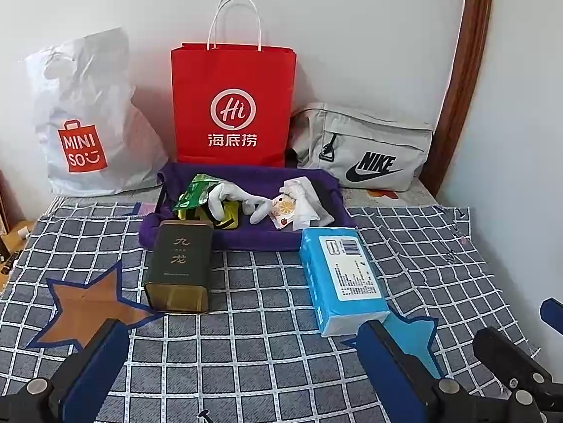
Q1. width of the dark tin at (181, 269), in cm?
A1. Around 8.5 centimeters.

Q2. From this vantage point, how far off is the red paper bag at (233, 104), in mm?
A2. Around 530 millimeters.

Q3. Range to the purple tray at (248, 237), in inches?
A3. Around 18.4 inches.

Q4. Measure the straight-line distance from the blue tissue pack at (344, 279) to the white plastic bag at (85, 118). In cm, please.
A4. Around 47.0 centimeters.

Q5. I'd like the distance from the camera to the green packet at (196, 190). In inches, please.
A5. Around 20.2 inches.

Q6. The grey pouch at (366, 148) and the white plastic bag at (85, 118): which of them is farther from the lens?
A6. The grey pouch.

